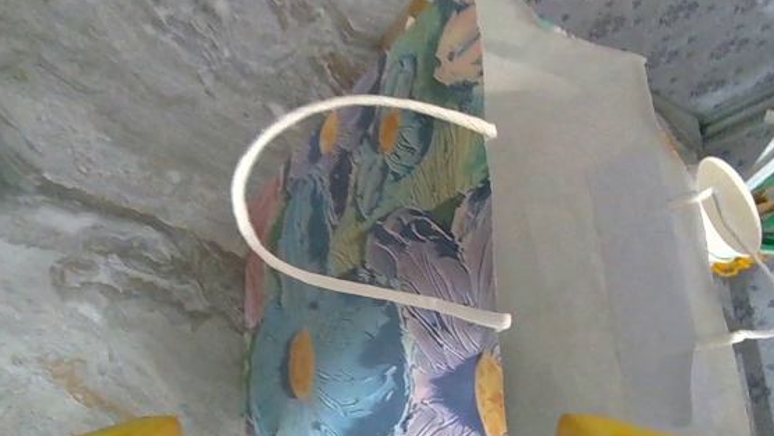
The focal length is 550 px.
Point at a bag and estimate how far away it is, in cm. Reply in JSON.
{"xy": [401, 230], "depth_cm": 22.0}
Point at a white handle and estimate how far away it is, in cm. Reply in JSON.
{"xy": [497, 321], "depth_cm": 16.1}
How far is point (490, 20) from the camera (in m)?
0.22
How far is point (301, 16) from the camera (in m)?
0.52
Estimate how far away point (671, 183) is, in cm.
24.9
